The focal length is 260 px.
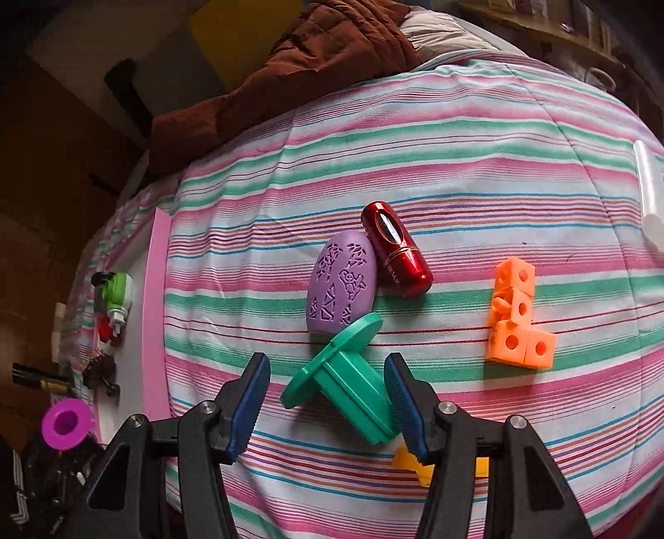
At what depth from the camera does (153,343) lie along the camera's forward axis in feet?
0.674

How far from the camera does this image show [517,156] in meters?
0.156

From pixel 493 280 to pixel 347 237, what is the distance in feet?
0.335

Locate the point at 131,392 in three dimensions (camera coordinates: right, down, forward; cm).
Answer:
(-24.2, 12.8, 22.8)

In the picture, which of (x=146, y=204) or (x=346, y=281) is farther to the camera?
(x=146, y=204)

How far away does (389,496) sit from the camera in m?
0.113

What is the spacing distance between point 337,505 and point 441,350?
12.1cm

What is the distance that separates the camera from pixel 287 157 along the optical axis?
0.257 meters

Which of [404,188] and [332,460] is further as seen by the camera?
[404,188]

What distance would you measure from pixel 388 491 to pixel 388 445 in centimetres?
3.2

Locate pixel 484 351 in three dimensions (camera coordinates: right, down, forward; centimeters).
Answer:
(9.5, 3.7, 12.8)

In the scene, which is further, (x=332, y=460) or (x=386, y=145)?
(x=386, y=145)

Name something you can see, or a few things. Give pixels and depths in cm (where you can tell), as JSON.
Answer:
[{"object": "white tube", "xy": [647, 186]}, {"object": "red capsule", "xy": [394, 248], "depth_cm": 15.0}, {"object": "green flanged spool", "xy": [344, 381], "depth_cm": 11.9}]

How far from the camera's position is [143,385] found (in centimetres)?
17.3

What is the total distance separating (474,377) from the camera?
0.125m

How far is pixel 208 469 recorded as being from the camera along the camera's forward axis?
0.161 feet

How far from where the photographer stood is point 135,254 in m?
0.324

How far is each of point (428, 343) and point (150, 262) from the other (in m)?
0.289
